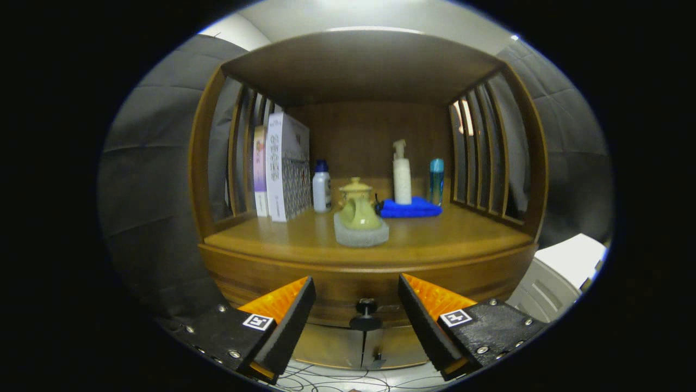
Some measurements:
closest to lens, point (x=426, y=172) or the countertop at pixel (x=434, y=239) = countertop at pixel (x=434, y=239)
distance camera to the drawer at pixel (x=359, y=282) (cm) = 17.6
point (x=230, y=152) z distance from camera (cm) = 27.3
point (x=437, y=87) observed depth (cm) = 31.6
